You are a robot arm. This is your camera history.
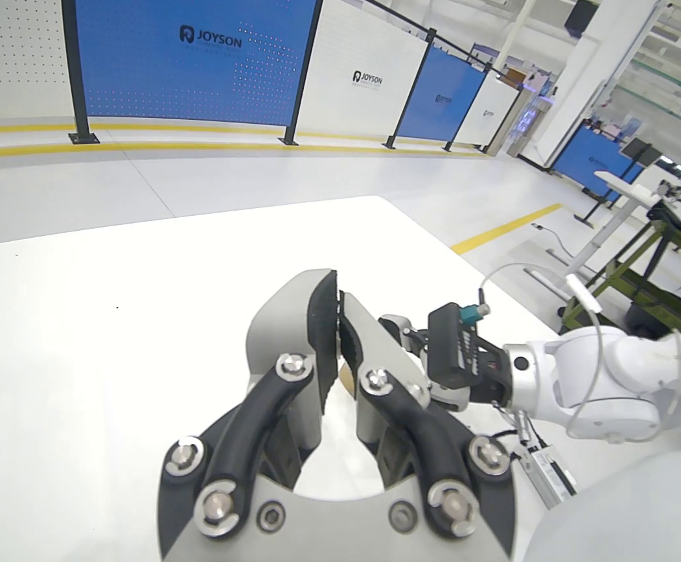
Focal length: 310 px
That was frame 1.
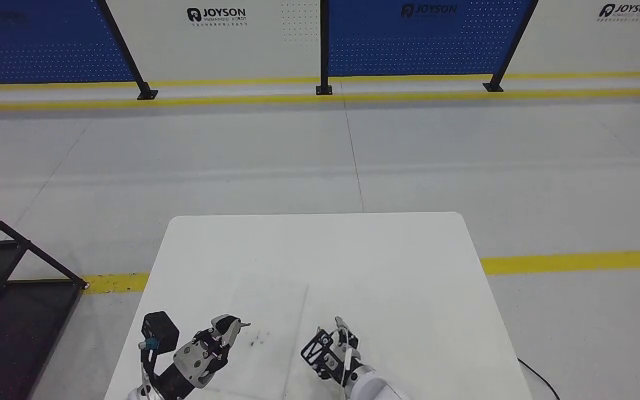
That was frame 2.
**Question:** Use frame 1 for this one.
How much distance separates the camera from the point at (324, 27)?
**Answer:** 2.23 metres.

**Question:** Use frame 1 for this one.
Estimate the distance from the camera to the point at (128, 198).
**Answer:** 1.46 metres.

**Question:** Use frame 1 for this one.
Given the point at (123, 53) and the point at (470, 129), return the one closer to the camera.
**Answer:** The point at (123, 53).

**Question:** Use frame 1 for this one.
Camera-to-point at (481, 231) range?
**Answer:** 2.65 metres.

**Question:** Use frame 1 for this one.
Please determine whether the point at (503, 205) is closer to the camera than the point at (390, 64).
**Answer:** No.

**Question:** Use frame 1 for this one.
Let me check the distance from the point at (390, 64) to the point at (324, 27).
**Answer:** 0.84 metres.

